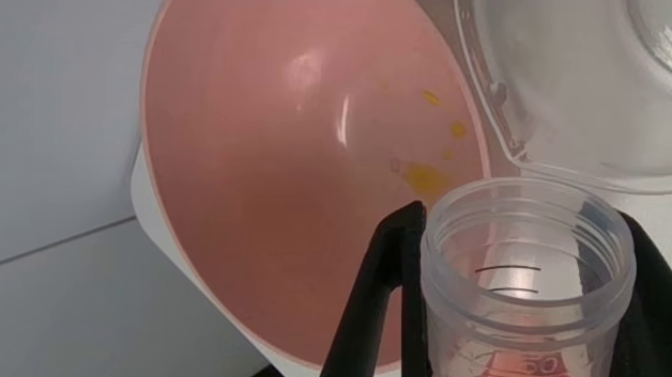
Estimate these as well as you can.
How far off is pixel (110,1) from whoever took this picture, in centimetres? About 33.1 centimetres.
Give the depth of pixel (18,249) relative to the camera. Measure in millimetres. About 401 millimetres.
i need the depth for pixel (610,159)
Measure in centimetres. About 24.5 centimetres.
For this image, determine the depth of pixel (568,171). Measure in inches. About 10.1 inches.
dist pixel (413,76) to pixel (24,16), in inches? About 6.2 inches.
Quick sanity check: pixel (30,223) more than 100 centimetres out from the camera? No.
